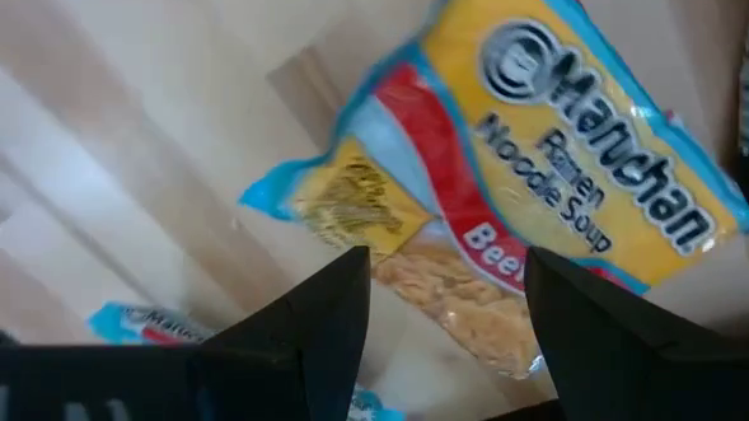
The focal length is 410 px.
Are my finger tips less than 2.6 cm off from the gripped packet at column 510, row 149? no
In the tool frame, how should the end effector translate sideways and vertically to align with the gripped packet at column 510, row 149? right by 1.9 cm, then up by 2.5 cm
